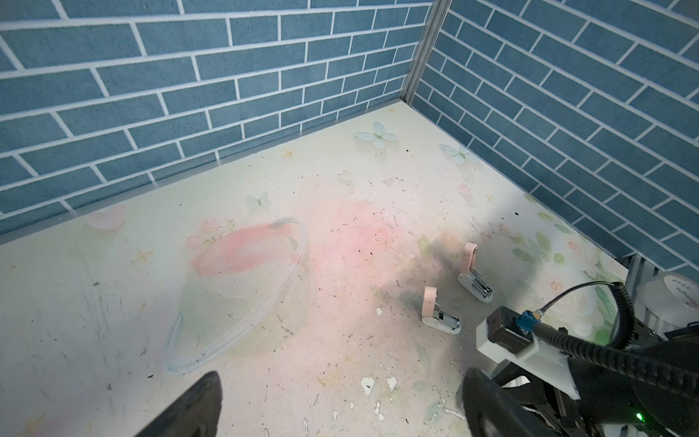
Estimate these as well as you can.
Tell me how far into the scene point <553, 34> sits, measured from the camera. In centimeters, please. About 52.0 cm.
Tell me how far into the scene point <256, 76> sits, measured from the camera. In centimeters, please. About 46.1 cm.
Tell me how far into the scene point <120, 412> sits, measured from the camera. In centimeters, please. About 27.3 cm.
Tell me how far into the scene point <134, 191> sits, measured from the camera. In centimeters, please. About 43.8 cm.
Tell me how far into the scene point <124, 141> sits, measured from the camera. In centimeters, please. About 39.3 cm.
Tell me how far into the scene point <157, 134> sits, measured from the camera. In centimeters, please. About 41.7 cm.
